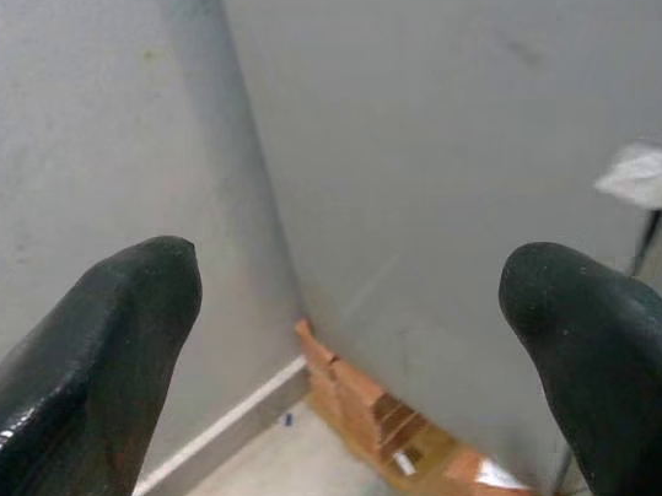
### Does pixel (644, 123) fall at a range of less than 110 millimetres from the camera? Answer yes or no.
No

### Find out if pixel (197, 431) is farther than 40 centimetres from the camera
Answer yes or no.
Yes

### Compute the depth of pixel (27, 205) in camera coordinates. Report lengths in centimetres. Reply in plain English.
Pixel (27, 205) is at a depth of 54.2 centimetres.

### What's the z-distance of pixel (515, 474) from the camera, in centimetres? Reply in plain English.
The z-distance from the camera to pixel (515, 474) is 59.0 centimetres.

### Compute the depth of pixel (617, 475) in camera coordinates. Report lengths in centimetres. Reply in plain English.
From where the picture was taken, pixel (617, 475) is about 7.4 centimetres away.

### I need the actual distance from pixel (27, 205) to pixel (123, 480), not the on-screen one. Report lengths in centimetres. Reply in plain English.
From pixel (27, 205) to pixel (123, 480) it is 56.3 centimetres.

